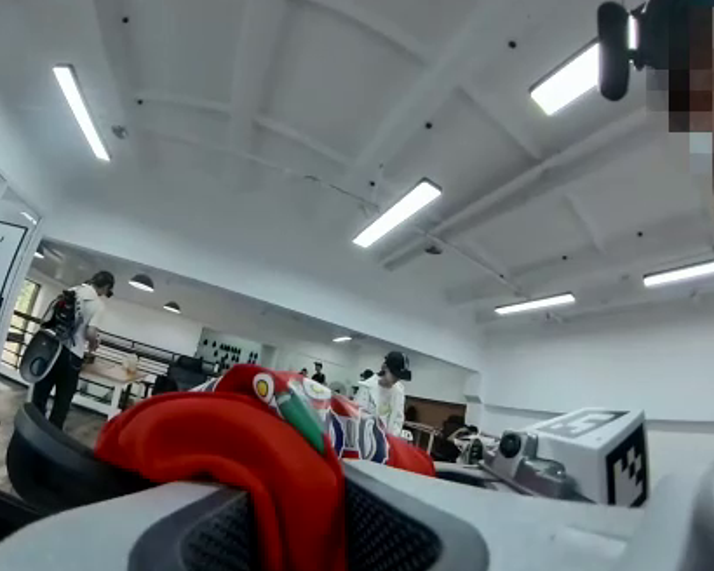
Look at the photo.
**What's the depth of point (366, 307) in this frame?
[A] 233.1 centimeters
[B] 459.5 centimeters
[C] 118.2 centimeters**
[B] 459.5 centimeters

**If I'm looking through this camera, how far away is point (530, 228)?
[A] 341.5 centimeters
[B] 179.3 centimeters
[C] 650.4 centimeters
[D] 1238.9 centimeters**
[A] 341.5 centimeters

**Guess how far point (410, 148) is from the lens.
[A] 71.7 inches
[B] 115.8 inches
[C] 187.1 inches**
[B] 115.8 inches

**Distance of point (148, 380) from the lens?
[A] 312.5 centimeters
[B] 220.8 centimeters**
[B] 220.8 centimeters

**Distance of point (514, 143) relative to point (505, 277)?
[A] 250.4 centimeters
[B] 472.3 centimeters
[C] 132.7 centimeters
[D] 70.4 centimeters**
[A] 250.4 centimeters

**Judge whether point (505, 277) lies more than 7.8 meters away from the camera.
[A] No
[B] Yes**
[A] No

